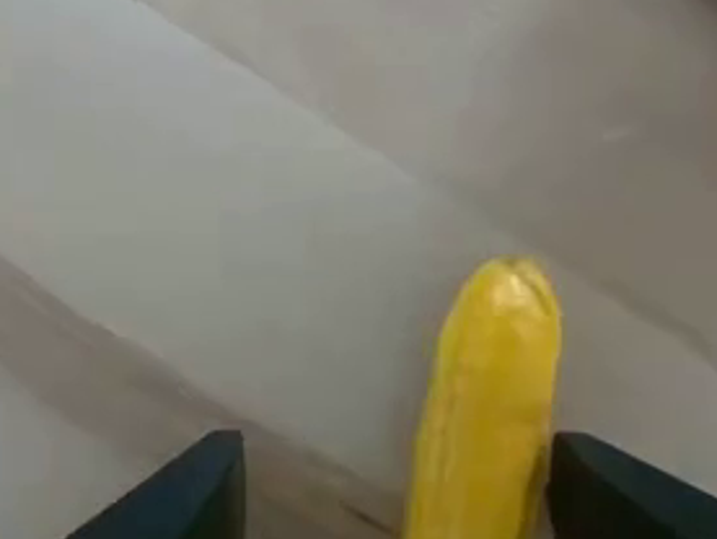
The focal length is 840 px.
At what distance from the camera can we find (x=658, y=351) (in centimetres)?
11.6

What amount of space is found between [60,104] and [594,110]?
0.261ft

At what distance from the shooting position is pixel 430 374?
11.4cm

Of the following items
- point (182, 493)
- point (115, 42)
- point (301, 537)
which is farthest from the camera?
point (115, 42)

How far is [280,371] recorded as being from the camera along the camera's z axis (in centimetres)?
11.4

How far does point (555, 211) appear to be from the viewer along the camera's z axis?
0.403ft

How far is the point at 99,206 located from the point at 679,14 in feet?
0.31

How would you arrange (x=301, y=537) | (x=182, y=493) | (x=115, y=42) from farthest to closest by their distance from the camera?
(x=115, y=42), (x=301, y=537), (x=182, y=493)

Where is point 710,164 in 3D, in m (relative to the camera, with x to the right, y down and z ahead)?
(0.052, -0.015, 0.126)

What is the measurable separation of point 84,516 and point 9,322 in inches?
1.14

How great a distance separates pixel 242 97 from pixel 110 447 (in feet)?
0.18

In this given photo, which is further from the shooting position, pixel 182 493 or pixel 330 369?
pixel 330 369

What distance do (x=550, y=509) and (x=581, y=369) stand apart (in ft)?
0.06

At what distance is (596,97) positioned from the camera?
0.13 meters

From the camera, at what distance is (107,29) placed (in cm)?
13.1

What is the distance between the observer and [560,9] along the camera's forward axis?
13.4cm

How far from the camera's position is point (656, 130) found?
0.418 ft

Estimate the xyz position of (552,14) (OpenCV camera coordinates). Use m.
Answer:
(0.030, -0.039, 0.134)

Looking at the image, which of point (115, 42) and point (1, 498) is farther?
point (115, 42)

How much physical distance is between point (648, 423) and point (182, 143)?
0.08 meters

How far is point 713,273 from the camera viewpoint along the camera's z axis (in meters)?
0.12

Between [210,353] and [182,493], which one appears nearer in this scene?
[182,493]

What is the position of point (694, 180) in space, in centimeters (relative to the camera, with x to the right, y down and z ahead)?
(4.9, -1.3, 12.5)
